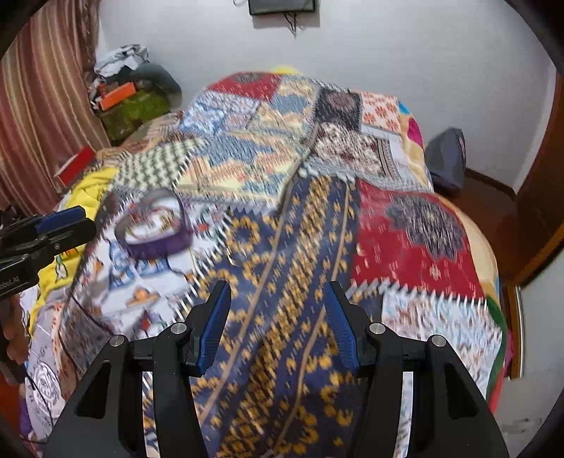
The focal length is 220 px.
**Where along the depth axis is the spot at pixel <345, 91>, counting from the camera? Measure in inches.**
About 24.0in.

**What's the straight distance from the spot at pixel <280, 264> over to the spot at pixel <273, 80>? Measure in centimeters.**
Roughly 69.0cm.

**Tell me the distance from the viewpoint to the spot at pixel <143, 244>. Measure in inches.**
It's about 8.4in away.

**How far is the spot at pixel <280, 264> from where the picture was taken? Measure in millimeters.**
Maybe 229mm.

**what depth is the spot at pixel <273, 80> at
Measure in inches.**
Roughly 24.7in from the viewpoint.

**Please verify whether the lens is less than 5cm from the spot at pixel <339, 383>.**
no

